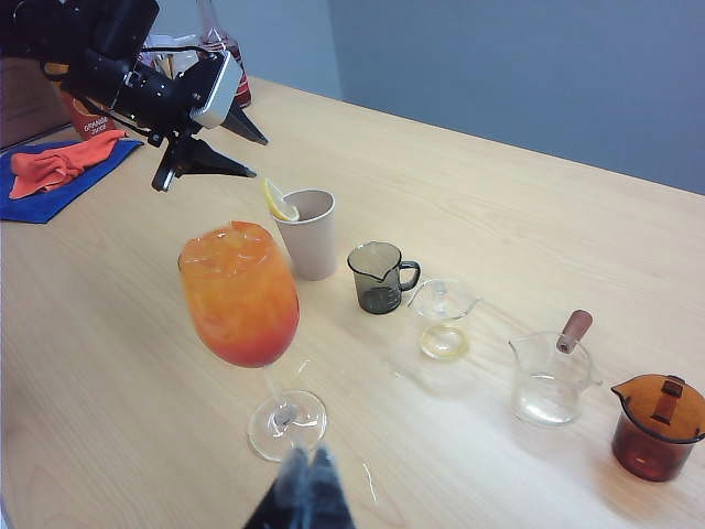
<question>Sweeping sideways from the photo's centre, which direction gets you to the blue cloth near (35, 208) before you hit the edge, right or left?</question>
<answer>left</answer>
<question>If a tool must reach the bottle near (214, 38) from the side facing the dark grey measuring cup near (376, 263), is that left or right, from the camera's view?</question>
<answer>right</answer>
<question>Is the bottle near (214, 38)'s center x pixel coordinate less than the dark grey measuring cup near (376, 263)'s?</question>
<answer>yes</answer>
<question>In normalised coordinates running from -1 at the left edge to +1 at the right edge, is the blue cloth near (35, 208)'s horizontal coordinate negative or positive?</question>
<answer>negative</answer>
